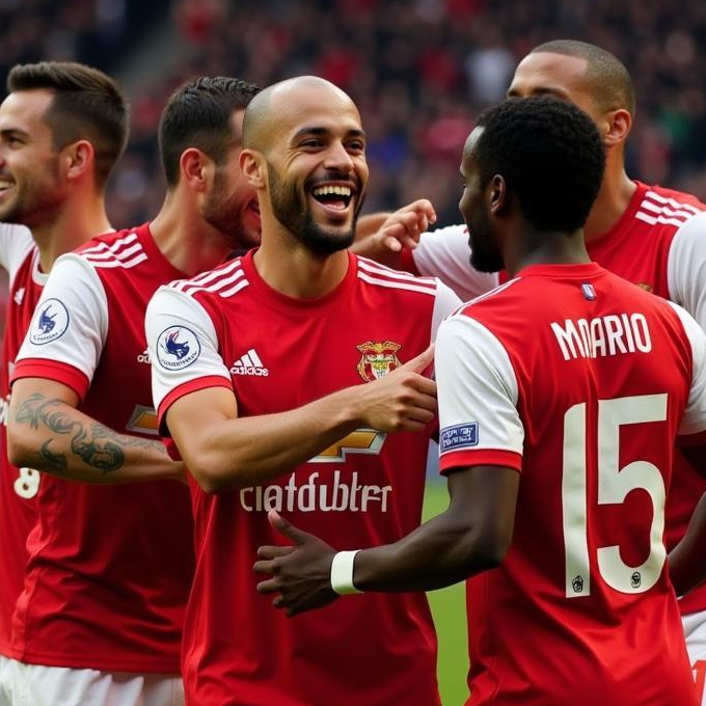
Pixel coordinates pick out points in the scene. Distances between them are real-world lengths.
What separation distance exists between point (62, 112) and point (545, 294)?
11.5 ft

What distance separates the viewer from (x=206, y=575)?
8.85 m

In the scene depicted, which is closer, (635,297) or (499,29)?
(635,297)

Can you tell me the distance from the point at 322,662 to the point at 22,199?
264 cm

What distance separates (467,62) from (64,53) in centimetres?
982

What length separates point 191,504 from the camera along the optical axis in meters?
9.89

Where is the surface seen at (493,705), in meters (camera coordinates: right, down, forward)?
(0.29, 0.73, 8.04)

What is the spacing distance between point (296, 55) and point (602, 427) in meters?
56.4

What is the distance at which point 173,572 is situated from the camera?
33.7ft

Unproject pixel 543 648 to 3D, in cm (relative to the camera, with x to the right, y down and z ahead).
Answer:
(39, 61, 796)

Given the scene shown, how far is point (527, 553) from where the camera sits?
26.1ft

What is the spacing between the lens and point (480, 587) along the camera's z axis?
817 centimetres

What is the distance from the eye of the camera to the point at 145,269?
33.2 feet

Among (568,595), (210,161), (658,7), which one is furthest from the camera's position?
(658,7)

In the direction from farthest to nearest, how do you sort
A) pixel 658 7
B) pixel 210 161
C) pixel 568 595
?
pixel 658 7 → pixel 210 161 → pixel 568 595

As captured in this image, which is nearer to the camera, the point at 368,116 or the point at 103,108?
the point at 103,108

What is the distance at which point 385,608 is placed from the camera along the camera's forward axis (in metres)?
8.85

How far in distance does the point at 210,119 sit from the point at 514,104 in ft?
7.32

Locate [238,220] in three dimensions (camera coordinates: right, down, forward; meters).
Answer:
(-0.30, -0.35, 10.22)

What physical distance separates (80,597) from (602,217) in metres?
1.74

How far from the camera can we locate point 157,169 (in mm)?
60335

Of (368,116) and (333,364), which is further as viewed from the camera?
(368,116)

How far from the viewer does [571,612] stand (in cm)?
797
